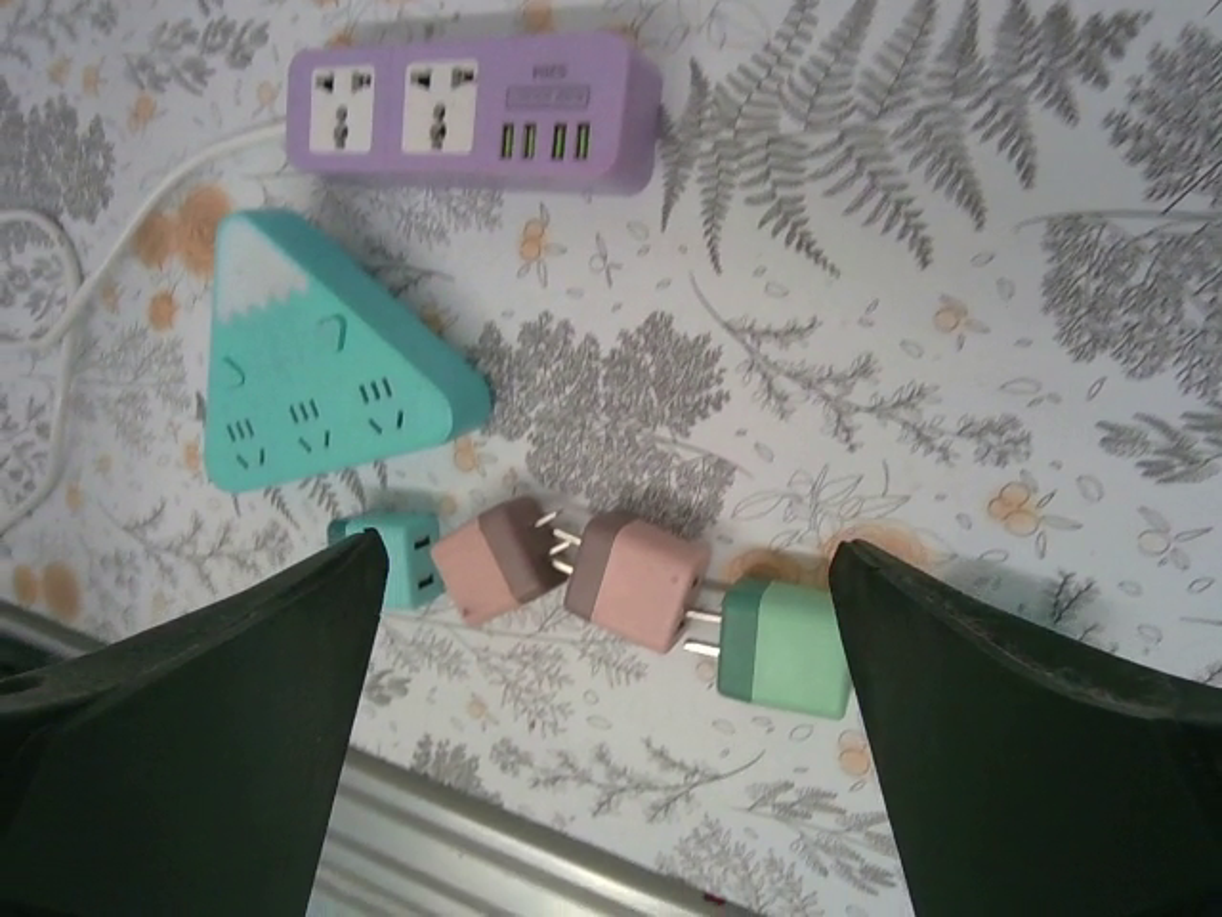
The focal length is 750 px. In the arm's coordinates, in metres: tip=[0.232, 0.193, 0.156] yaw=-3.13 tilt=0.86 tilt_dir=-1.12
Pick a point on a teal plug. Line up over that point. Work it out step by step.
Teal plug: at (329, 377)
Where the gripper would land: (783, 468)
Error right in the picture ~ -0.184 m
Error up in the picture ~ 0.032 m
Picture right, in the arm's axes = (cos(yaw), sin(yaw)) = (cos(-3.13), sin(-3.13)) = (-1.000, -0.012)
Picture up, in the arm's axes = (-sin(yaw), cos(yaw)) = (0.012, -1.000)
Move = error right * picture right + error up * picture up = -0.184 * (-1.000, -0.012) + 0.032 * (0.012, -1.000) = (0.184, -0.030) m
Goal = tip + move = (0.232, 0.193) + (0.184, -0.030) = (0.416, 0.163) m
Distance to move = sqrt(0.184**2 + (-0.030)**2) = 0.186 m
Lined up to begin with (within 0.02 m)? 0.186 >= 0.02, so no
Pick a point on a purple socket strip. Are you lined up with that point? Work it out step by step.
Purple socket strip: at (554, 113)
Where the gripper would land: (783, 468)
Error right in the picture ~ -0.078 m
Error up in the picture ~ 0.127 m
Picture right, in the arm's axes = (cos(yaw), sin(yaw)) = (cos(-3.13), sin(-3.13)) = (-1.000, -0.012)
Picture up, in the arm's axes = (-sin(yaw), cos(yaw)) = (0.012, -1.000)
Move = error right * picture right + error up * picture up = -0.078 * (-1.000, -0.012) + 0.127 * (0.012, -1.000) = (0.080, -0.126) m
Goal = tip + move = (0.232, 0.193) + (0.080, -0.126) = (0.312, 0.067) m
Distance to move = sqrt(0.080**2 + (-0.126)**2) = 0.149 m
Lined up (within 0.02 m)? 0.149 >= 0.02, so no
